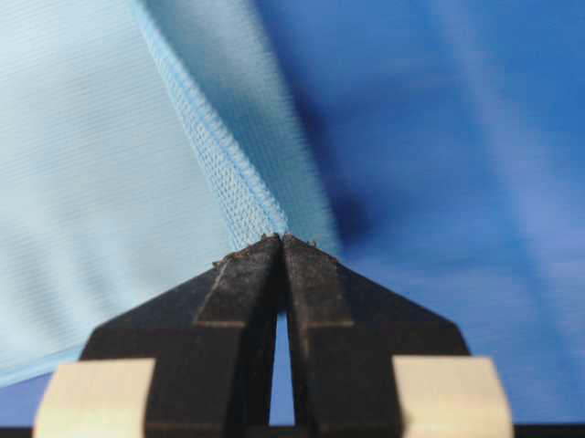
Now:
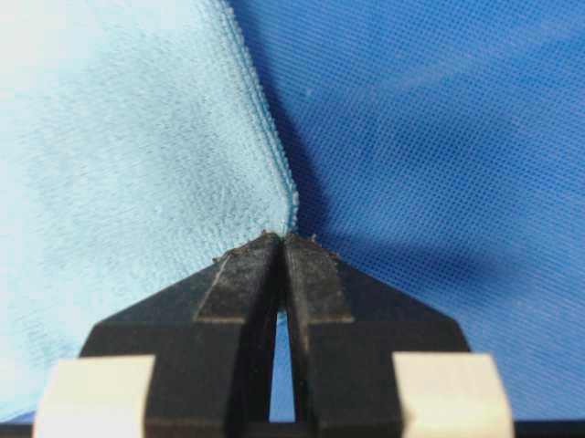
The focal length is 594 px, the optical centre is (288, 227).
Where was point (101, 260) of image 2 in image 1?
out of view
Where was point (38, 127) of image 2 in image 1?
out of view
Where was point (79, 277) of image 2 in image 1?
out of view
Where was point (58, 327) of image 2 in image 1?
out of view
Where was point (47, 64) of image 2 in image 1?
out of view
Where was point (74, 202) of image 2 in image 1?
out of view
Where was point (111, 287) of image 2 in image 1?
out of view
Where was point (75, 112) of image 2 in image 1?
out of view
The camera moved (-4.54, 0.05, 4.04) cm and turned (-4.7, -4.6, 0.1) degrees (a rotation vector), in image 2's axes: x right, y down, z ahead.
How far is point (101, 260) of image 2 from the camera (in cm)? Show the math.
Same point in image 1: out of view, so can't triangulate
Estimated depth: about 16.6 cm
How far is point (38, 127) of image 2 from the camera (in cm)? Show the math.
Same point in image 1: out of view, so can't triangulate
Estimated depth: about 16.3 cm
